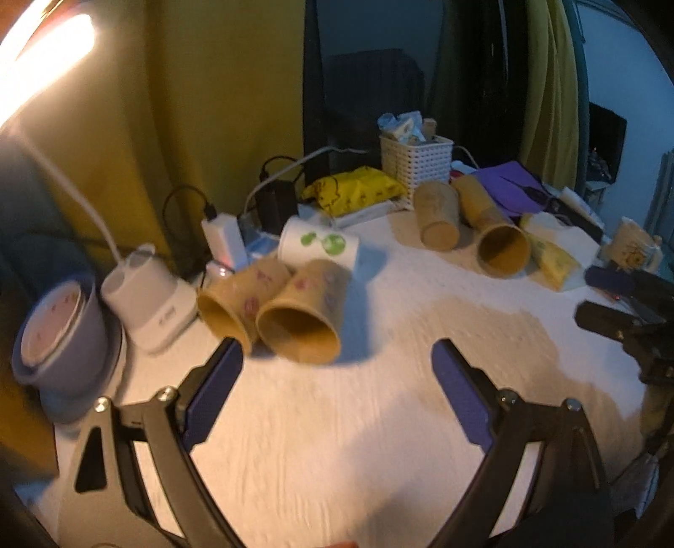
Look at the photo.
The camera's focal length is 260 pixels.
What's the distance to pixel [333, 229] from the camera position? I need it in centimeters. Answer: 28.1 cm
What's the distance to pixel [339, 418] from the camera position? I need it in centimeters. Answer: 18.0 cm
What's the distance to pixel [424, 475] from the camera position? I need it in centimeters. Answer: 13.7 cm
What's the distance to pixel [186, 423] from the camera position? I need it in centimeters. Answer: 6.1 cm
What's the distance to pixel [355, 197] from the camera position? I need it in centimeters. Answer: 36.0 cm
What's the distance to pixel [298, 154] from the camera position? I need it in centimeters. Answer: 34.7 cm
